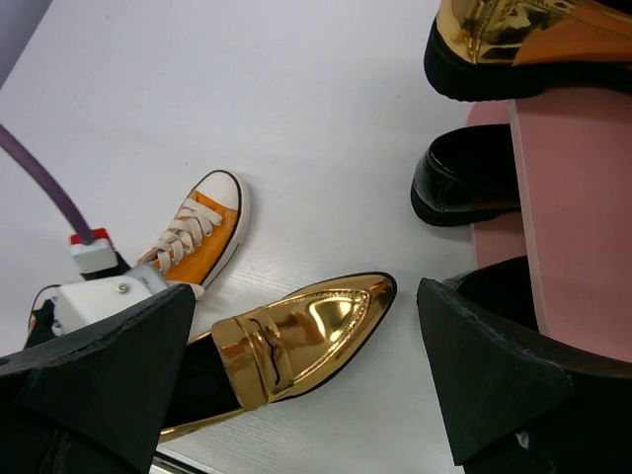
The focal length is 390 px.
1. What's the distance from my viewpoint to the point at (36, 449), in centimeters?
Looking through the camera, the point at (36, 449) is about 7 cm away.
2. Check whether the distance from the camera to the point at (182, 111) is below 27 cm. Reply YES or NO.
NO
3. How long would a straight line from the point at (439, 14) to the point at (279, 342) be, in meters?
Going straight from the point at (439, 14) to the point at (279, 342) covers 0.29 m.
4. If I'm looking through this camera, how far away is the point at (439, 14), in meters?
The depth of the point at (439, 14) is 0.26 m.
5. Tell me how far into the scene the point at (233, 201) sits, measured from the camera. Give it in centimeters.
From the lens, the point at (233, 201) is about 47 cm away.
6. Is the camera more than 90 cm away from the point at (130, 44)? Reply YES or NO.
NO
